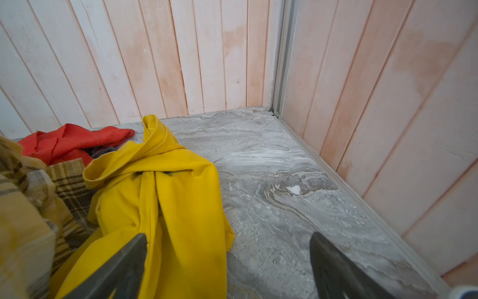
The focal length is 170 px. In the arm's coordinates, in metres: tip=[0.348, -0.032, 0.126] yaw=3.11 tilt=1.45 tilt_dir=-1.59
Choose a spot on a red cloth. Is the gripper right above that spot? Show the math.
Red cloth: at (72, 142)
Where the gripper would land: below the image
Offset right in the image: about -0.263 m
Offset up in the image: about 0.190 m
Image right, in the arm's axes = (cos(yaw), sin(yaw)) = (cos(3.11), sin(3.11)) = (-1.000, 0.032)
Image up, in the arm's axes = (-sin(yaw), cos(yaw)) = (-0.032, -1.000)
Move = offset right * image right + offset up * image up = -0.263 * (-1.000, 0.032) + 0.190 * (-0.032, -1.000) = (0.257, -0.198) m
New position = tip + move = (0.348, -0.032) + (0.257, -0.198) = (0.605, -0.230) m
Distance to move = sqrt(0.257^2 + (-0.198)^2) = 0.324 m
Lined up (within 0.02 m)? 0.324 >= 0.02, so no
